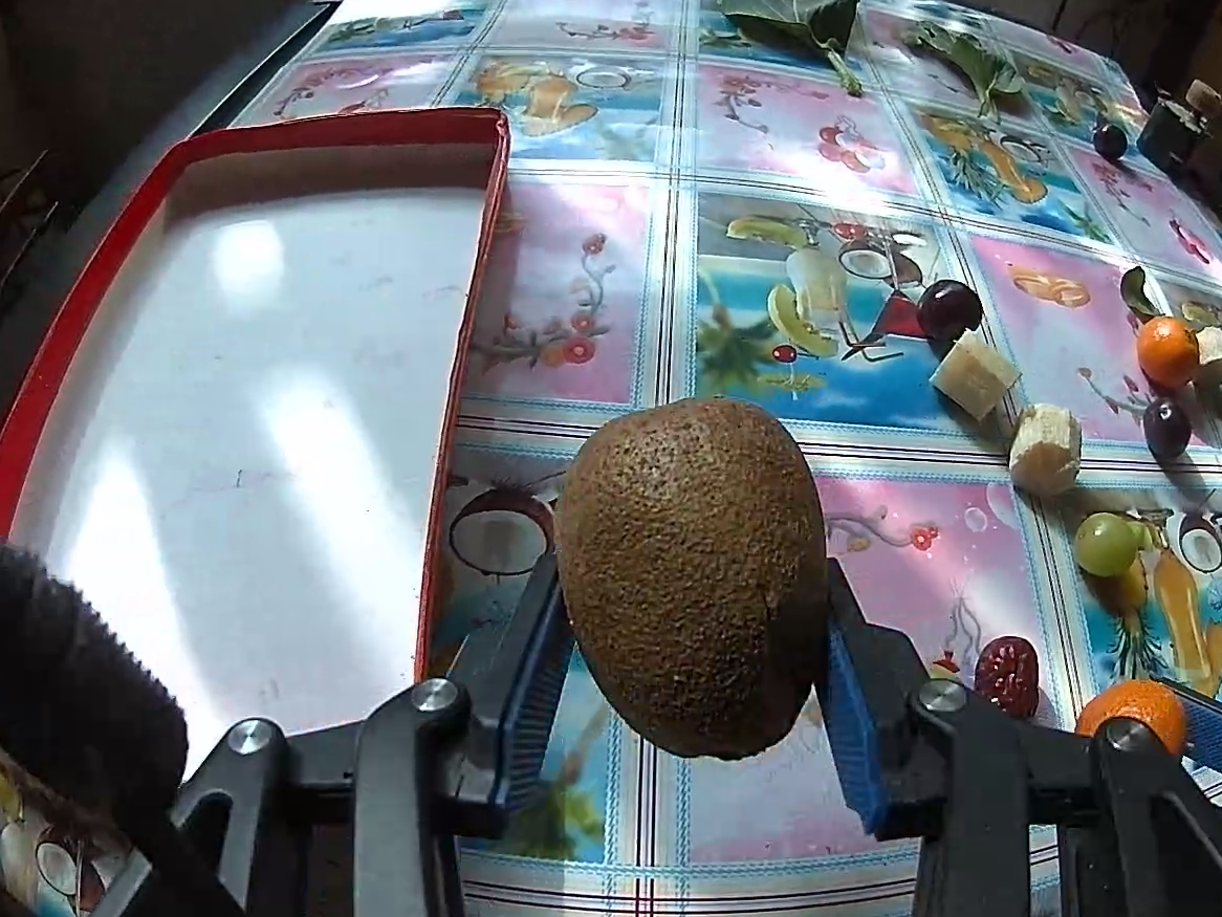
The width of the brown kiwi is 42 mm.
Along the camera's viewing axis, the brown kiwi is 96 mm out.
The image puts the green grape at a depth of 197 mm.
